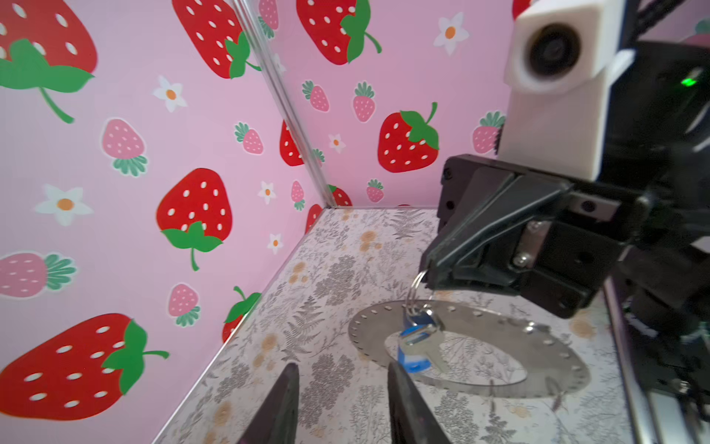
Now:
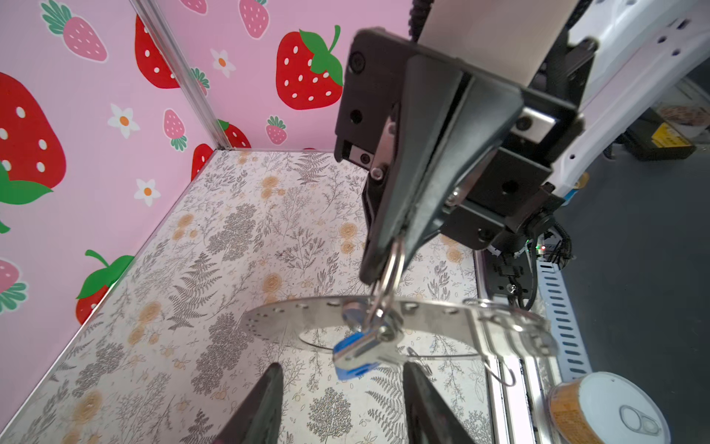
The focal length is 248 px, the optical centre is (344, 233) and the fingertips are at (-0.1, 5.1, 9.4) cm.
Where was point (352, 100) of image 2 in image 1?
[447, 194]
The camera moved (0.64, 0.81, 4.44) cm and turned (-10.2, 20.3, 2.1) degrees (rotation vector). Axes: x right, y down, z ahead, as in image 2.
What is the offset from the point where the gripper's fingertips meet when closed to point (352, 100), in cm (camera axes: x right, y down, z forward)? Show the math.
Same point in image 1: (447, 194)
Lens distortion: small, but non-square pixels can throw off triangulation
Depth by eye ≈ 12.0 cm
Right of the camera ≈ 0.4 cm
Down from the camera ≈ -6.0 cm
From the fingertips = (right, down, depth) - fingertips = (0.4, -6.0, 12.0) - (-0.1, 5.1, 9.4) = (0.5, -11.1, 2.6) cm
Would closing now pinch that exact spot? no
